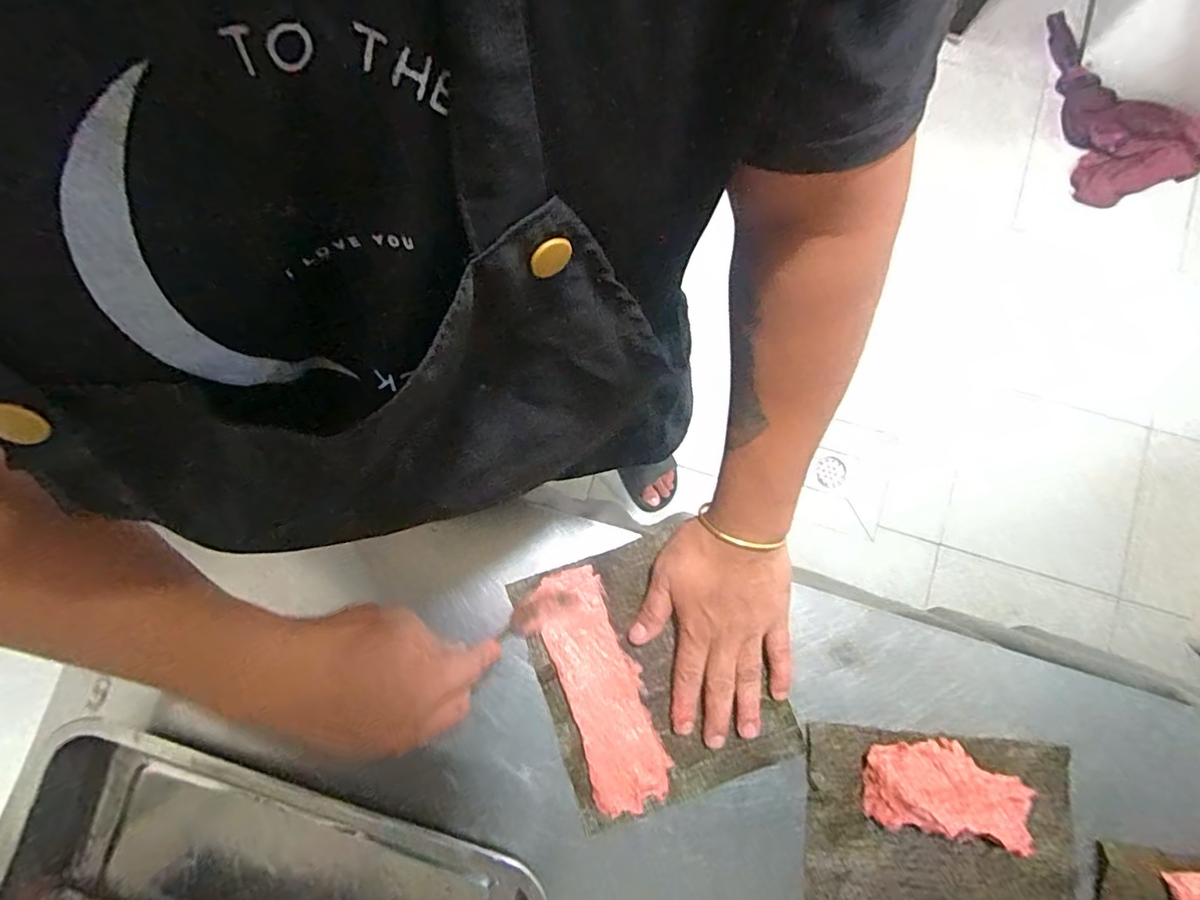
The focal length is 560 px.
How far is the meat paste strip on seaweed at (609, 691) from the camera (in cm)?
45.3
